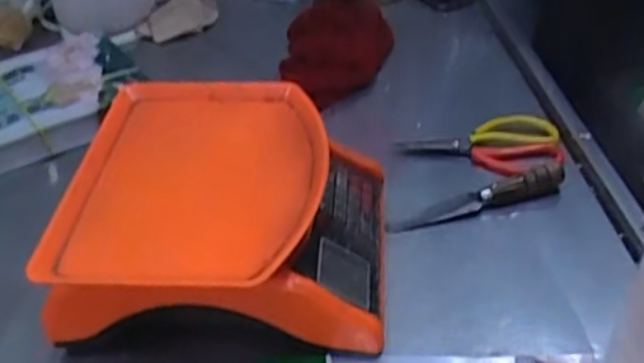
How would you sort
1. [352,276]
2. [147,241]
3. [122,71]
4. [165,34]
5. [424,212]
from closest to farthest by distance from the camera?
1. [147,241]
2. [352,276]
3. [424,212]
4. [122,71]
5. [165,34]

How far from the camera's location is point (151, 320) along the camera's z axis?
64.0 cm

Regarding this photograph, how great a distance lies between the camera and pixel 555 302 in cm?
66.8

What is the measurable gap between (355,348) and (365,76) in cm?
46.2

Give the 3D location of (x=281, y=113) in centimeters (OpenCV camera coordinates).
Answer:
(-4.0, -6.6, 70.7)

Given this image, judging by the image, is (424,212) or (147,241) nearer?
(147,241)

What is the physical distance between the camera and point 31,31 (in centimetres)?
109.0

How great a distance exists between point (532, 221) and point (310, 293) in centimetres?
28.9

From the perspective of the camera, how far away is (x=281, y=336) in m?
0.61

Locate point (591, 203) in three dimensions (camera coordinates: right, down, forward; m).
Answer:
(0.278, 0.023, 0.749)

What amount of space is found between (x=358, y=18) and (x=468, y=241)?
0.33 m

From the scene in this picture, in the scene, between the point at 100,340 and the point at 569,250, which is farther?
the point at 569,250

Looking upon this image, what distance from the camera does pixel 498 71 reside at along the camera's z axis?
99.6 centimetres

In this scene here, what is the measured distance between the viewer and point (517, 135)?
32.68 inches

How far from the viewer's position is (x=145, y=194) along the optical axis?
0.65 metres

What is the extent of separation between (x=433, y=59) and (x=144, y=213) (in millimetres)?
553

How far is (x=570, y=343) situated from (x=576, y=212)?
0.17m

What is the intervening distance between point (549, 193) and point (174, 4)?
62.8 centimetres

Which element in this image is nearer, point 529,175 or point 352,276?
point 352,276

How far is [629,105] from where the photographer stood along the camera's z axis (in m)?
0.90

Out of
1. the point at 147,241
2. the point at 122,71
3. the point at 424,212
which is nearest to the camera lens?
the point at 147,241

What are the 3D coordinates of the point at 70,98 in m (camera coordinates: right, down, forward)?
(-0.313, -0.103, 0.895)

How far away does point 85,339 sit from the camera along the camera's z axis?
0.62 metres
